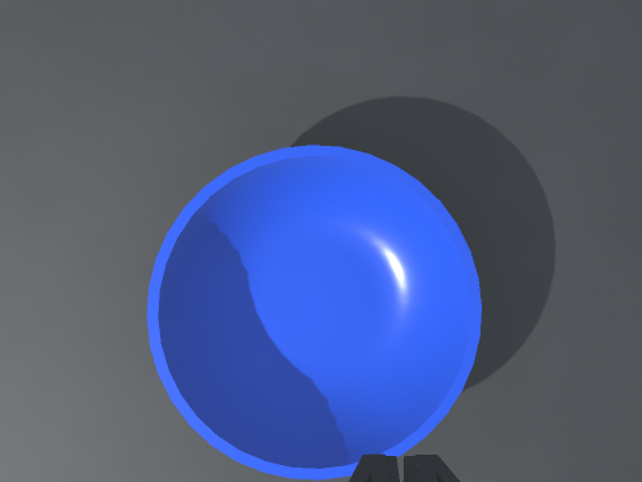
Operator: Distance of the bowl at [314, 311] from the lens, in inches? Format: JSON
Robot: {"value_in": 8.2}
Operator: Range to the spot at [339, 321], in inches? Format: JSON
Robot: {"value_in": 8.2}
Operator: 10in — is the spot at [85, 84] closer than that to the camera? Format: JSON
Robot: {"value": true}
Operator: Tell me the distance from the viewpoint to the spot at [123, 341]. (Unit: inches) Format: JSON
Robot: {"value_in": 8.4}
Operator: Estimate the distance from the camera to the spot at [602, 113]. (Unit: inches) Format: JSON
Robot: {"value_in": 8.4}
